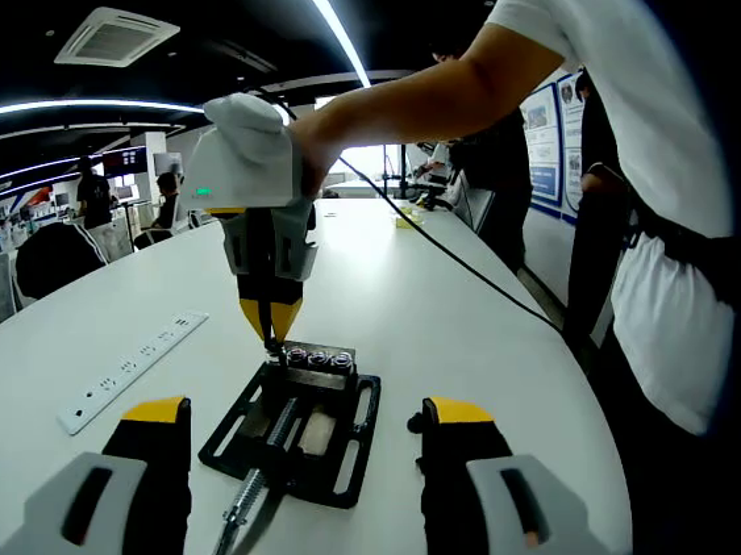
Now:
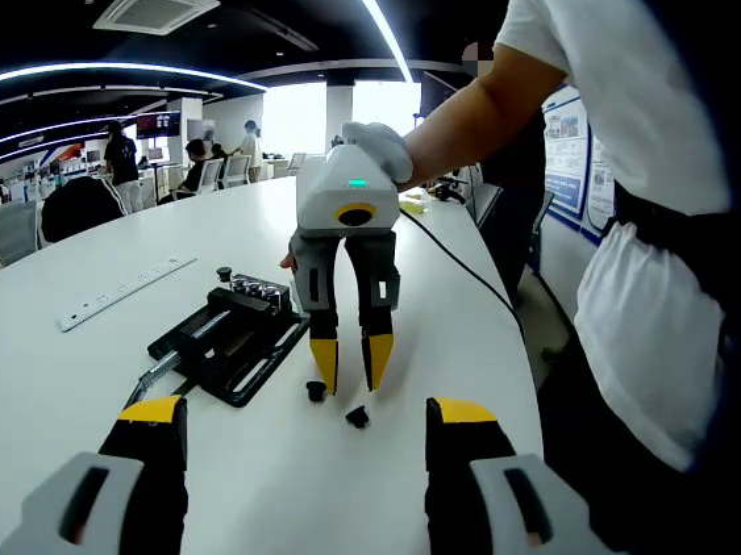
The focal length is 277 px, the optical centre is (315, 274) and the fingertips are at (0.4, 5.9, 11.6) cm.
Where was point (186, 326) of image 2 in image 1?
[241, 421]
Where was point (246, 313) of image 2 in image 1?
[319, 394]
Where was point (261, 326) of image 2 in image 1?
[338, 408]
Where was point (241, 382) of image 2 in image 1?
[339, 477]
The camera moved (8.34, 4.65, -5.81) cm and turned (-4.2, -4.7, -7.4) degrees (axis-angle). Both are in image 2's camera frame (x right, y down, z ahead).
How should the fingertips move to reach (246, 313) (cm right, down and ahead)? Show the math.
In image 1: (319, 394)
Lens distortion: small
Without the rotation = (319, 394) rotated by (4.2, 4.7, 7.4) degrees = (327, 372)
Parallax in x = 327 − 246 = 81 px
Pixels from centre = 327 − 315 = 12 px
Depth = (focal length × move right − pixels from centre × move ahead) / parallax = (277 × 8.34 − 12 × (-5.81)) / 81 = (2310.18 − (-69.72)) / 81 = 2379.9 / 81 = 29.4 cm
Right of the camera ≈ -7.4 cm
Down from the camera ≈ 4.3 cm
From the fingertips = (right, down, depth) − fingertips = (-7.4, 4.3, 29.4) − (0.4, 5.9, 11.6) = (-7.8, -1.6, 17.8) cm
Between the fingers? no
